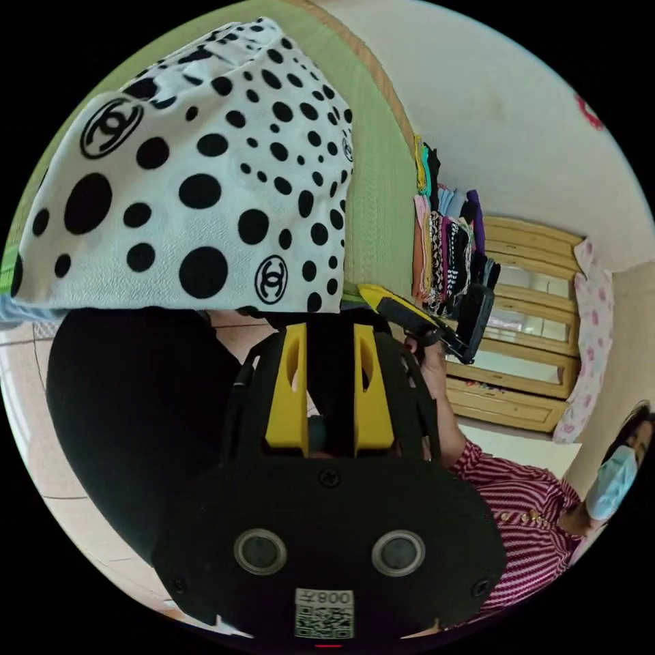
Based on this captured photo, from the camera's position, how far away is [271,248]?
0.525 feet

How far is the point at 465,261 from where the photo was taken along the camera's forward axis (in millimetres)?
742

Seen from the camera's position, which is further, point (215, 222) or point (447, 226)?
point (447, 226)

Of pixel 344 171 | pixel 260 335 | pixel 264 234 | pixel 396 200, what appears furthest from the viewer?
pixel 260 335

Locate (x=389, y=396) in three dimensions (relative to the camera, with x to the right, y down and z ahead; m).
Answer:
(0.025, 0.028, 0.078)

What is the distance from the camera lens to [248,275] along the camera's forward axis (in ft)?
0.48

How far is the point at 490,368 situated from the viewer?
61.72 inches

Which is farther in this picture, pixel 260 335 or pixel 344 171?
pixel 260 335

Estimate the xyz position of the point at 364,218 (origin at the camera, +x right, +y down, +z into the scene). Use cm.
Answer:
(7.6, -25.3, 37.8)

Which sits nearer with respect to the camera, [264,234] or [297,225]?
[264,234]

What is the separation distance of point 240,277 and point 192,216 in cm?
6.1

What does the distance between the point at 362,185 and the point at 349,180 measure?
142mm

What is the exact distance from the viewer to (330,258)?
24.8cm

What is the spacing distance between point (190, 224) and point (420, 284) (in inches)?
37.73

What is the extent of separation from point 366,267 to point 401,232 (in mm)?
400

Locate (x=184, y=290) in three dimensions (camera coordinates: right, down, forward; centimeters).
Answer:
(-9.9, -2.8, 10.5)

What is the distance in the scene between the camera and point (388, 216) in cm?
51.4

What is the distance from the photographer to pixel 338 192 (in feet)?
0.78

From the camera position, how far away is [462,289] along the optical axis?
2.442 feet

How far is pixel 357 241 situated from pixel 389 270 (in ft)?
0.78

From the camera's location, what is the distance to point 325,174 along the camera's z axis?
198 mm

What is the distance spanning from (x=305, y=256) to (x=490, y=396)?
2.29m

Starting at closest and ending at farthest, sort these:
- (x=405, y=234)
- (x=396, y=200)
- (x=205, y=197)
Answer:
(x=205, y=197) → (x=396, y=200) → (x=405, y=234)
